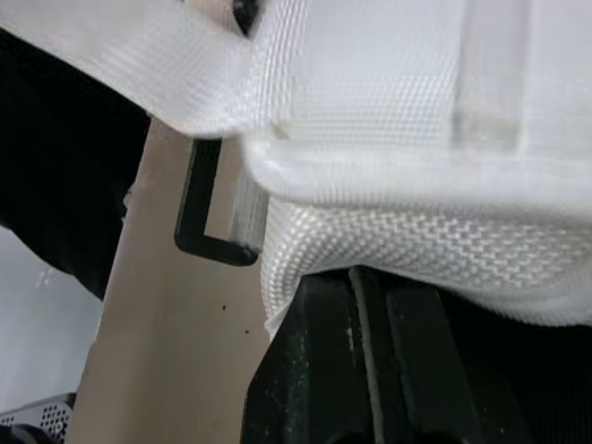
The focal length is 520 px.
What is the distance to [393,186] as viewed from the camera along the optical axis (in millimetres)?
62

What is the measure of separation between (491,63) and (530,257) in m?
0.02

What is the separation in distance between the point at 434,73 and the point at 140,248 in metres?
0.17

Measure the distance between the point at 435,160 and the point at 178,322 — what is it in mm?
135

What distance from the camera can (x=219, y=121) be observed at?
0.08 metres

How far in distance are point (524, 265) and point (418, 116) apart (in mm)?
23

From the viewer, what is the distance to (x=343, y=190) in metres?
0.07

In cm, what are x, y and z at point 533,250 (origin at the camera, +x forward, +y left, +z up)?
(6.4, -3.0, -0.4)

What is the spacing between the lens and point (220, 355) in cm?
16.0

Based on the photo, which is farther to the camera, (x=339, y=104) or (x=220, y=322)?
(x=220, y=322)

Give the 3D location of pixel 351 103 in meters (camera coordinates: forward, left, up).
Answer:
(0.066, -0.007, 0.015)

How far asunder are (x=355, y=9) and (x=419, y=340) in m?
0.04

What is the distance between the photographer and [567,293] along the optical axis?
6.4 cm

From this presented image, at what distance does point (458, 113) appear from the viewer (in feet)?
0.20

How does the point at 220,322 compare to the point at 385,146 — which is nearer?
the point at 385,146

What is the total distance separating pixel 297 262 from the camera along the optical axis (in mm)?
74

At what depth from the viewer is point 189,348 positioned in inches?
6.60

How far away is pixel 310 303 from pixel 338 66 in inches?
1.22

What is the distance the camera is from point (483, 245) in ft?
0.21

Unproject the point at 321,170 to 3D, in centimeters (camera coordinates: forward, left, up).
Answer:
(6.6, -0.3, 0.7)
